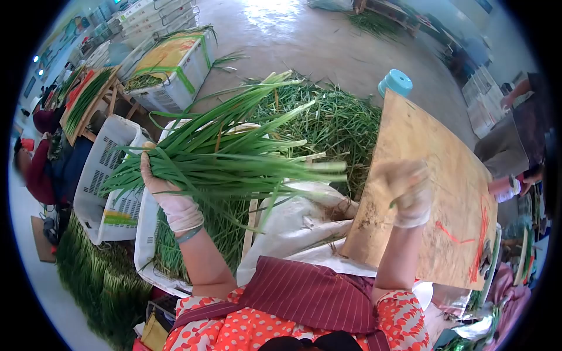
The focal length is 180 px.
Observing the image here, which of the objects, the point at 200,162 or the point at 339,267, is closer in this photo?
the point at 200,162

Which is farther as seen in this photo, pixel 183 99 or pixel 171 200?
pixel 183 99

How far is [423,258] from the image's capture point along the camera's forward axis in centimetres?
35.4

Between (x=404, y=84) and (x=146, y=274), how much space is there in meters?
1.79

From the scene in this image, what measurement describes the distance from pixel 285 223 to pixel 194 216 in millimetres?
230

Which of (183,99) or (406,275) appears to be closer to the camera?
(406,275)

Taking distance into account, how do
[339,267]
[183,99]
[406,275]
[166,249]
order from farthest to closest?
1. [183,99]
2. [166,249]
3. [339,267]
4. [406,275]

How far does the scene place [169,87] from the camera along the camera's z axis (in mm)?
761

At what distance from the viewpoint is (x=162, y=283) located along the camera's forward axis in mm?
453

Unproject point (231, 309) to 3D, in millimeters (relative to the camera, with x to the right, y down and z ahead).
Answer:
(-72, 187, 190)

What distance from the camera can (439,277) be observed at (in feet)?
1.06

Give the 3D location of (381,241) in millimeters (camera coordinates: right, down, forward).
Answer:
(247, 169, 382)

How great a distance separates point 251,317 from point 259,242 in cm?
26.2

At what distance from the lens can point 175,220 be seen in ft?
0.82

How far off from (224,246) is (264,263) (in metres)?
0.38

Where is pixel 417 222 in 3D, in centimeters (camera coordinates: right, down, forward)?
(20.0, 7.1, 20.7)

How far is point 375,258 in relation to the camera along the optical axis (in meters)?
0.38

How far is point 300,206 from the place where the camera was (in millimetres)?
458

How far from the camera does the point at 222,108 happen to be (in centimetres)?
23.8

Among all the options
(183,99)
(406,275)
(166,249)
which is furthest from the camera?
(183,99)

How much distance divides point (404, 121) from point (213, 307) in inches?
27.32

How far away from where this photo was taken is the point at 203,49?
3.028ft

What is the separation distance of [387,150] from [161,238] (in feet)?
2.87
